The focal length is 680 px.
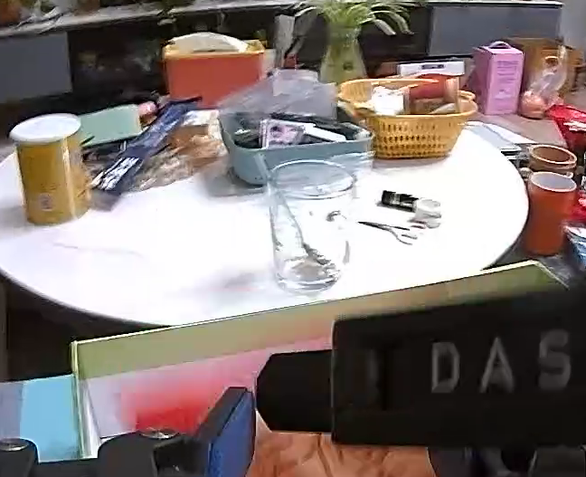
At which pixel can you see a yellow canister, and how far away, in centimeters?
(51, 169), 77.2 centimeters

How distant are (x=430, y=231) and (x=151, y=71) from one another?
1.68 m

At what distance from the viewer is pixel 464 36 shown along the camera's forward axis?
8.404 ft

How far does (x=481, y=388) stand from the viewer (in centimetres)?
7.2

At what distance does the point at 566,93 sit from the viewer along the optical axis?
8.874 ft

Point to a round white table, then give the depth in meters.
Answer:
[175,263], 0.726 meters

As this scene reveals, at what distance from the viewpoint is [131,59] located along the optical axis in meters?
2.21

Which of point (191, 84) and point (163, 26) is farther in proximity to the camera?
point (163, 26)

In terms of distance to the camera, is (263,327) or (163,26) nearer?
(263,327)

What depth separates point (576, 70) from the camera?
9.257 feet

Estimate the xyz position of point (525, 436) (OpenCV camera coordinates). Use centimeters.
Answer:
(2.5, 2.2, 6.9)

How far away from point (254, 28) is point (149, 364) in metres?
2.15

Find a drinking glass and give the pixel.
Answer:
(307,229)

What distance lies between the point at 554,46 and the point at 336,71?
1.81 m

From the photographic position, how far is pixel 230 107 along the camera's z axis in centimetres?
91.2

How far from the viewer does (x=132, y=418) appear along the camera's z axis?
0.34 meters

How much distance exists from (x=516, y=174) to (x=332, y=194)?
425 millimetres

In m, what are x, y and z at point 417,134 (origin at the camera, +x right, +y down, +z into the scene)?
(0.175, -0.148, 0.943)

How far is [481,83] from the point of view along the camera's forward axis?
246.7 centimetres

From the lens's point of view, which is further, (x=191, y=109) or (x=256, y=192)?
(x=191, y=109)
